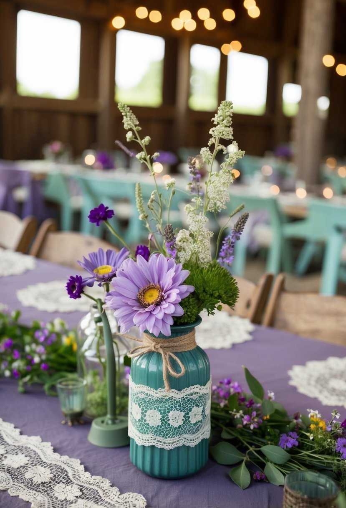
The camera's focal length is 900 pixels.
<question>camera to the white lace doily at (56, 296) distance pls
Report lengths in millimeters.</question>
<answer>1738</answer>
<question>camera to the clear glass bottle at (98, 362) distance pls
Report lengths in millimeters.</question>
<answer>1175</answer>
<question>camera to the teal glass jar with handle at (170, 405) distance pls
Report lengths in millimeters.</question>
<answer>1002</answer>
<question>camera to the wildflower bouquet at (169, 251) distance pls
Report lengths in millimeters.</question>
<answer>1007</answer>
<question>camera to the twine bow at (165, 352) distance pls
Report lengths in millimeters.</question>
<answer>993</answer>
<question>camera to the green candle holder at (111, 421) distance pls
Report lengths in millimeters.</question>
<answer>1108</answer>
